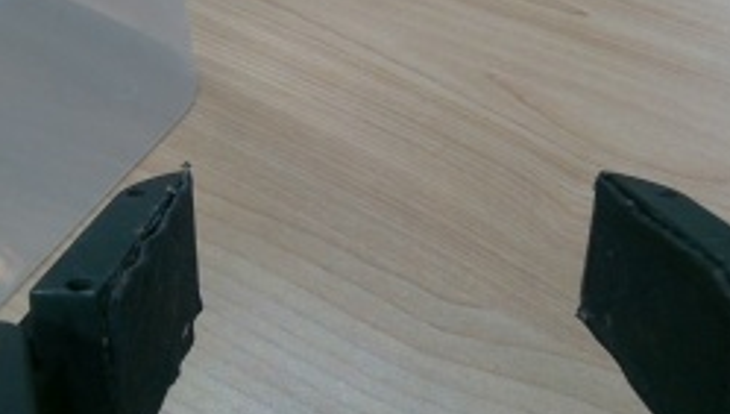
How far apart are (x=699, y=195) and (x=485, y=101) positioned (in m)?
0.083

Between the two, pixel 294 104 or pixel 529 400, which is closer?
pixel 529 400

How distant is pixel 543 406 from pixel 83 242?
0.490 ft

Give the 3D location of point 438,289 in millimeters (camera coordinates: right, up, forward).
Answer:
(23, -26, 205)

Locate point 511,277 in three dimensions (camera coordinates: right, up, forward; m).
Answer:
(0.047, -0.022, 0.209)

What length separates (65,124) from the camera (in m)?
0.182

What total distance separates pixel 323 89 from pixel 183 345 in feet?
0.556

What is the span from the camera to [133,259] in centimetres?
7.5

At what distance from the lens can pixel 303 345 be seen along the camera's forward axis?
19.2 centimetres

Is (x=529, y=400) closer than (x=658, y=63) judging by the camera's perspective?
Yes

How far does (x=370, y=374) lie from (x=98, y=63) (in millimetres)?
122

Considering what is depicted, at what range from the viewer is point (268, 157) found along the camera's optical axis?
0.750 ft

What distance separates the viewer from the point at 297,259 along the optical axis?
0.207m

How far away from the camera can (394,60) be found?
26.0cm

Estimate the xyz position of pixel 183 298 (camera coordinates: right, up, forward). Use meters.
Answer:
(-0.027, -0.013, 0.093)

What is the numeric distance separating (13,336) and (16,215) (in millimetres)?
134

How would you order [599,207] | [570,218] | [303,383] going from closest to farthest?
[599,207], [303,383], [570,218]

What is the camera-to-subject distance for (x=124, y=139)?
21.2 cm

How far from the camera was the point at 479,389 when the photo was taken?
189mm

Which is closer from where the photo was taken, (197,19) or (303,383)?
(303,383)

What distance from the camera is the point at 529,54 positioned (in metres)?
0.266

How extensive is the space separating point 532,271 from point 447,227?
31 millimetres

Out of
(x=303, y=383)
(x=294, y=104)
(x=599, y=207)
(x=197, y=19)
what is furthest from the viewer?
(x=197, y=19)
